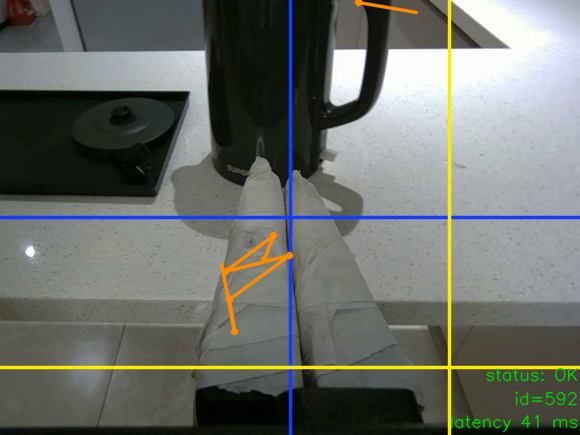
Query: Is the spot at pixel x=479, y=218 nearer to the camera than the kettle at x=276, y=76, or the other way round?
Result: kettle at x=276, y=76
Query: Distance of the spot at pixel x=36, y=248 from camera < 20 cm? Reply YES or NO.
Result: NO
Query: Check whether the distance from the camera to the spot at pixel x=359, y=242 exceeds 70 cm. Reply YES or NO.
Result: NO
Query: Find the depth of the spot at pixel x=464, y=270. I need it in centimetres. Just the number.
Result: 39.6
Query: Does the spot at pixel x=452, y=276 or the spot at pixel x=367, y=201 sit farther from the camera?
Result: spot at pixel x=367, y=201
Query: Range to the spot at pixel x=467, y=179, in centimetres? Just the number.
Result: 49.9
